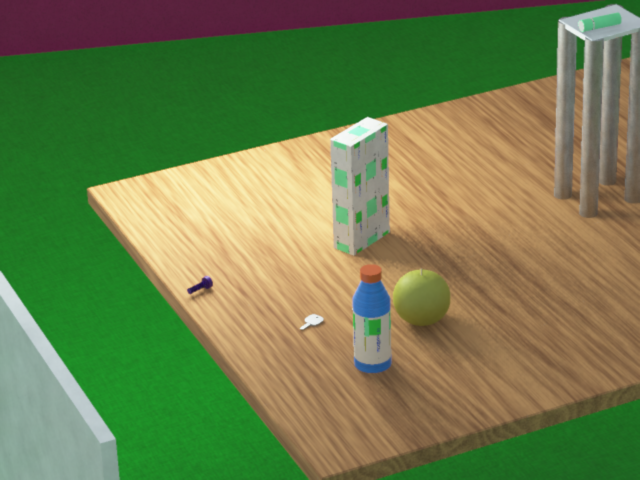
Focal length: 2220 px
Operator: Depth to the box at 360,185, please.
1. 3.38 meters
2. 15.48 meters
3. 7.23 meters
Robot: 1.
Operator: Depth to the battery at 600,22, please.
1. 12.63 meters
2. 3.38 meters
3. 8.14 meters
4. 5.24 meters
Robot: 2.
Operator: Depth to the bottle at 371,322, please.
1. 0.75 meters
2. 3.10 meters
3. 1.53 meters
Robot: 2.
Operator: Depth to the point at 195,286, please.
1. 3.33 meters
2. 5.96 meters
3. 1.86 meters
4. 10.66 meters
Robot: 1.
Operator: Depth to the point at 531,435, please.
1. 10.49 meters
2. 4.30 meters
3. 16.39 meters
4. 6.72 meters
Robot: 2.
